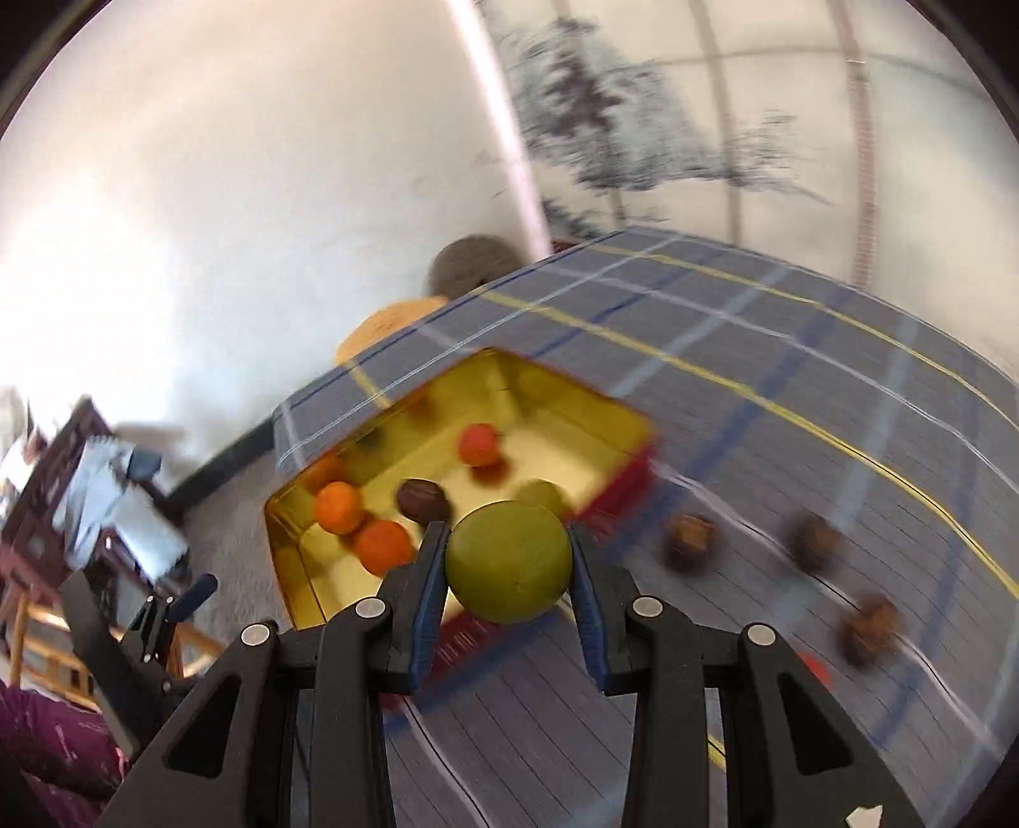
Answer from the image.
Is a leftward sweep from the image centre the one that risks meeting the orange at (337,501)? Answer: yes
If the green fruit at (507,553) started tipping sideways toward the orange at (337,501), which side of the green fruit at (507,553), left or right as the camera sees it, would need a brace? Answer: left
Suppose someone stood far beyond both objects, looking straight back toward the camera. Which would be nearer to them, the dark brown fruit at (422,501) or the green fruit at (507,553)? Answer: the dark brown fruit
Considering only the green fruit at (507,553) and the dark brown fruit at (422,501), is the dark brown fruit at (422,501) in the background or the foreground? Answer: the background
